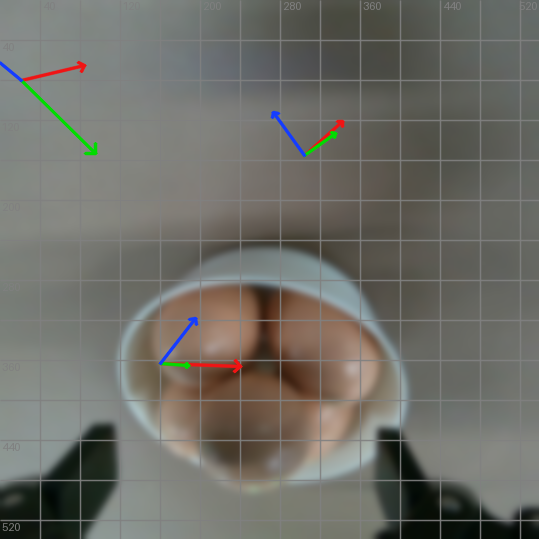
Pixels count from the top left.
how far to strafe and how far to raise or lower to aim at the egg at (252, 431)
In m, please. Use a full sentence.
To aim the arm at the egg at (252, 431), jog it 0.002 m to the right and 0.007 m up.
